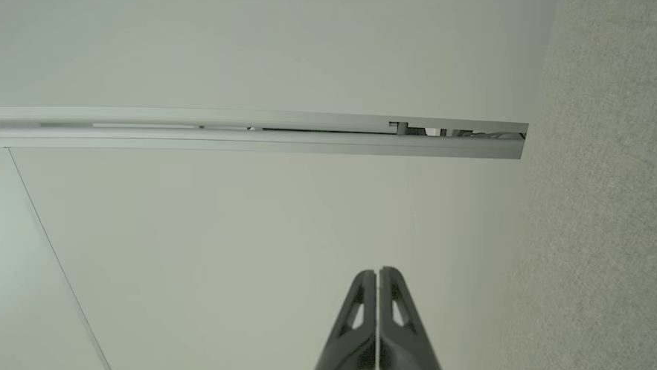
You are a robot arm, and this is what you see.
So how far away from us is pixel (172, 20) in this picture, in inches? Pixel (172, 20) lies at roughly 24.6 in from the camera.
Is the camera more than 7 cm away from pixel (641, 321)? Yes.
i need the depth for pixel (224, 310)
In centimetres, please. In camera coordinates, pixel (224, 310) has a depth of 79.7 cm.
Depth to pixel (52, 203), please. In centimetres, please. From the lens, pixel (52, 203) is about 74.9 cm away.
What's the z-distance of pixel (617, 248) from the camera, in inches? Measured from the camera, pixel (617, 248) is 7.1 in away.
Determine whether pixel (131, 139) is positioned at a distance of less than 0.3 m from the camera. No.
